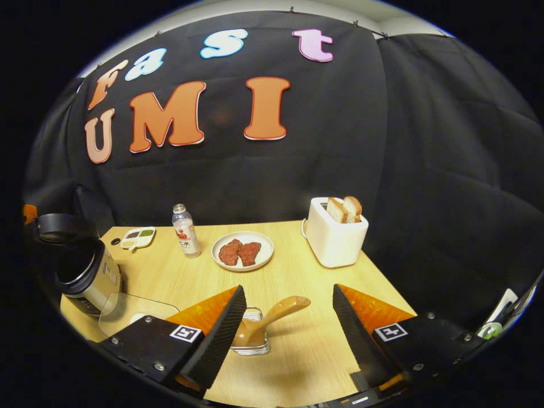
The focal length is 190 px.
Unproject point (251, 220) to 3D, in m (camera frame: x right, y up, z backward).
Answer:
(-0.091, -0.083, -0.793)

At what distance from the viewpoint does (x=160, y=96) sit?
20.33 inches

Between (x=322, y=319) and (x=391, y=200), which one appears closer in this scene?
(x=322, y=319)

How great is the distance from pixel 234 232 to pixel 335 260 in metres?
0.41

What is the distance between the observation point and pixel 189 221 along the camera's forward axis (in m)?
0.52

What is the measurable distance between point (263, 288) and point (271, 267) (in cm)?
9.0

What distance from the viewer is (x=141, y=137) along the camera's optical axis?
580mm

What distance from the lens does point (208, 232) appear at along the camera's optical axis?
0.70 meters

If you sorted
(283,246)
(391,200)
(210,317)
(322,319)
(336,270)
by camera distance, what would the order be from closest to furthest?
(210,317), (322,319), (336,270), (283,246), (391,200)

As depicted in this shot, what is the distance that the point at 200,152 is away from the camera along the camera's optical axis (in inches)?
25.73

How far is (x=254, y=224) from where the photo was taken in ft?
2.46

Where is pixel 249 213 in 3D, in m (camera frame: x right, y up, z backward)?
(-0.099, -0.048, -0.779)

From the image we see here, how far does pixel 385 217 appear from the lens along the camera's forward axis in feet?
2.42

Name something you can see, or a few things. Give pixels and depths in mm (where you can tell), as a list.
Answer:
- small chopstick holder (251,345)
- small divided dish (138,237): 620 mm
- small bottle (186,231): 505 mm
- dark rice cooker (87,275)
- white toaster (333,233): 431 mm
- wooden spoon (271,315)

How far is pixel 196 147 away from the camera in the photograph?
0.64 metres

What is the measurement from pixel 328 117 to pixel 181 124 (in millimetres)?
586

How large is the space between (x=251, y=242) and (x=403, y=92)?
999 millimetres

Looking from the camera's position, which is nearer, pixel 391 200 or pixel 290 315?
pixel 290 315
